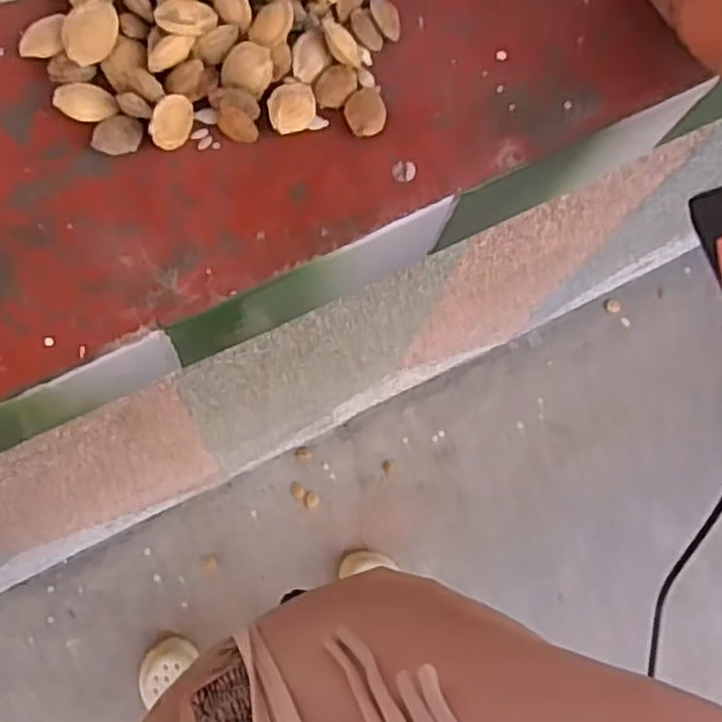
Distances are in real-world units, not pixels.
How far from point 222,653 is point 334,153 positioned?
0.238 metres

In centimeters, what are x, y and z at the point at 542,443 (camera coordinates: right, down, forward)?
(31.5, 14.8, 131.8)

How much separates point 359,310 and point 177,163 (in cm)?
36.6

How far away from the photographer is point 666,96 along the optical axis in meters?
0.390

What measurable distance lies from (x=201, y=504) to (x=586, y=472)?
66.6cm

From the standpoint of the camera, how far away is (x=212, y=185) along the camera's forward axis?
0.347m

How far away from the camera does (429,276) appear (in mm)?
714

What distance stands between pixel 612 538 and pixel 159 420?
0.902 metres

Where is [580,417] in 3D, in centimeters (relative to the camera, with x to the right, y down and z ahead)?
(38.4, 10.4, 133.2)

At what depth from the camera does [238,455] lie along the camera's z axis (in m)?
1.093

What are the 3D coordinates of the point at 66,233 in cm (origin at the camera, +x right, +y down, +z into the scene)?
(-13.0, -5.5, 33.3)

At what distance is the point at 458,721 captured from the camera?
0.222 meters

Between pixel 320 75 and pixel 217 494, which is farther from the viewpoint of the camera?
pixel 217 494

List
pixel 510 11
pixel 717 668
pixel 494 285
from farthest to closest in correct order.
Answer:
1. pixel 717 668
2. pixel 494 285
3. pixel 510 11

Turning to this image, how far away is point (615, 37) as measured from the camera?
39.3 cm

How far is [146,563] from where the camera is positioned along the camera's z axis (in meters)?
1.197

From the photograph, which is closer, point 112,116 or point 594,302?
point 112,116

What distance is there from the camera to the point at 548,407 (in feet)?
4.359

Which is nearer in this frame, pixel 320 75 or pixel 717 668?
pixel 320 75

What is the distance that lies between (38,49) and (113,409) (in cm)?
34.2

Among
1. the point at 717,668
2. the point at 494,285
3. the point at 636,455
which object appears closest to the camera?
the point at 494,285

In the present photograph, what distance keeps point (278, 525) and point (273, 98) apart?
0.980m

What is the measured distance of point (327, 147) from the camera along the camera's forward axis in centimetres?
35.6
